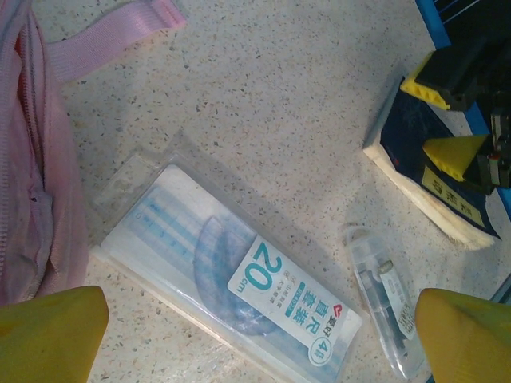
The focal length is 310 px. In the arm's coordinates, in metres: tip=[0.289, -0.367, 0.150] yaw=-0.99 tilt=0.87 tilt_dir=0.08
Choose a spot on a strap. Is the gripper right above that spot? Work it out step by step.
Strap: pixel (120, 28)
Going straight down, the gripper lands at: (159, 287)
Offset right in the image ≈ -0.047 m
Offset up in the image ≈ 0.186 m
Image right, in the arm's axes = (cos(yaw), sin(yaw)) = (cos(-0.99), sin(-0.99)) = (0.549, -0.836)
Image up, in the arm's axes = (-sin(yaw), cos(yaw)) = (0.836, 0.549)
Move = offset right · image right + offset up · image up = -0.047 · (0.549, -0.836) + 0.186 · (0.836, 0.549) = (0.130, 0.141) m
Goal = tip + move = (0.289, -0.367) + (0.130, 0.141) = (0.419, -0.226) m
Distance to move = √(0.130² + 0.141²) = 0.192 m
Lined up (within 0.02 m)? 0.192 ≥ 0.02, so no
